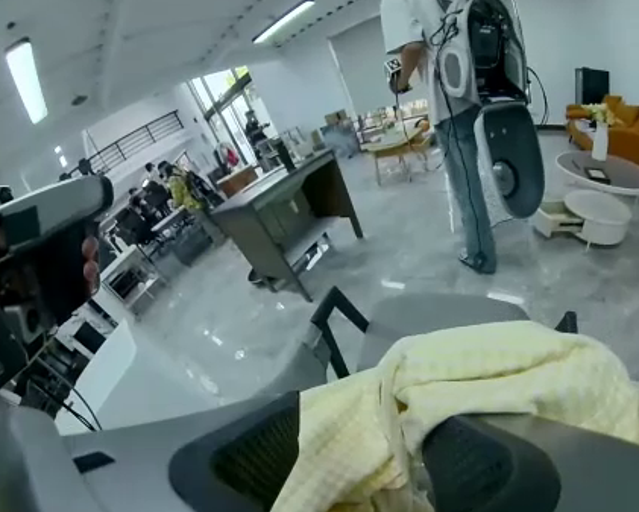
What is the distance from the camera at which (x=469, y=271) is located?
3.702 ft

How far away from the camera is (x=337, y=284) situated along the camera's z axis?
1561 millimetres

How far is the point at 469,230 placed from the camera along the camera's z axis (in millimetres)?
1003

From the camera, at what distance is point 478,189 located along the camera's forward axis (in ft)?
2.923

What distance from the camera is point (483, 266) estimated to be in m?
1.031

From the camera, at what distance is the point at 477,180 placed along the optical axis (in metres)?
0.877

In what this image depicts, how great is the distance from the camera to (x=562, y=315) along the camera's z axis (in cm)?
65.4

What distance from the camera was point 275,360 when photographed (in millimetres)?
1258

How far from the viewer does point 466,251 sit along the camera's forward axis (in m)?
1.121
